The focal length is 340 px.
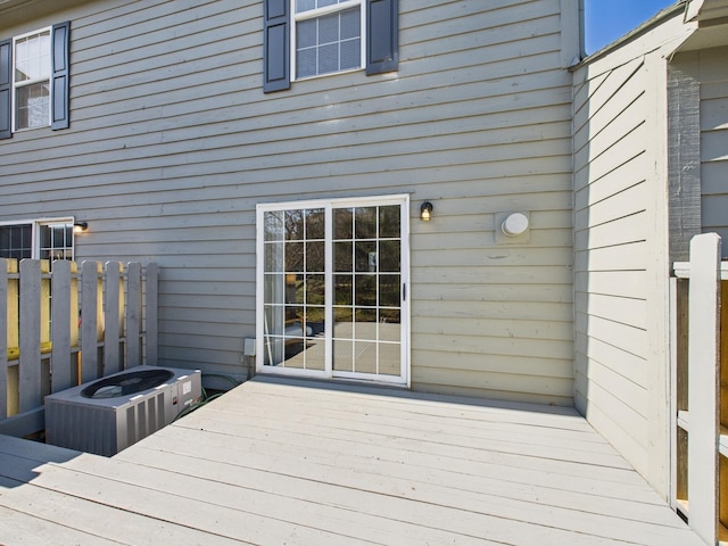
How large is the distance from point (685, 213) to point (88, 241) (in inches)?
224

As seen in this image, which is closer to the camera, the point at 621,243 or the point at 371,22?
the point at 621,243

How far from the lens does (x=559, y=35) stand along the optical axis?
267 cm

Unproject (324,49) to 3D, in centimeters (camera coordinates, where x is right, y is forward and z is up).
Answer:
(-39, 335, 223)

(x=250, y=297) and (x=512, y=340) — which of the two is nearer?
(x=512, y=340)

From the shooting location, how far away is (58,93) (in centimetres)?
439

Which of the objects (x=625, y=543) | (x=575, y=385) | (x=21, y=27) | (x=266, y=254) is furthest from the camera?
(x=21, y=27)

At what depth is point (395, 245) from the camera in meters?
3.08

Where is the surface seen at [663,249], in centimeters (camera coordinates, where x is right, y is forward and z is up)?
(148, 166, 12)

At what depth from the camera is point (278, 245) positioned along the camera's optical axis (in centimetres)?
348

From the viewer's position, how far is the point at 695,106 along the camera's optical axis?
1.62m

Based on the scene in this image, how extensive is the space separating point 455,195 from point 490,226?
407 mm

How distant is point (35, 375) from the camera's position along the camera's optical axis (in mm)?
2631

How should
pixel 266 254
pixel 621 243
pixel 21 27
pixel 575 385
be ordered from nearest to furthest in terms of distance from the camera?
pixel 621 243
pixel 575 385
pixel 266 254
pixel 21 27

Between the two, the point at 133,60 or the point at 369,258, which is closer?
the point at 369,258

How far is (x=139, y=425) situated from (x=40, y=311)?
1.24 meters

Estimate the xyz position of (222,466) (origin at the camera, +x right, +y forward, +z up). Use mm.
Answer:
(-824, 1951, -1128)

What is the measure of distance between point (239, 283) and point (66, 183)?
2.98 meters

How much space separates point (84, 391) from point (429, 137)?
11.6 ft

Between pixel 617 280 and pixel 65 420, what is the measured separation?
3.97 metres

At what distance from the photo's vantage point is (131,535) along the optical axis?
4.79 feet

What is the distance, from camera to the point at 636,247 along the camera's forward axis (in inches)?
73.8

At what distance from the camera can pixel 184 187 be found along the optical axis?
3799mm
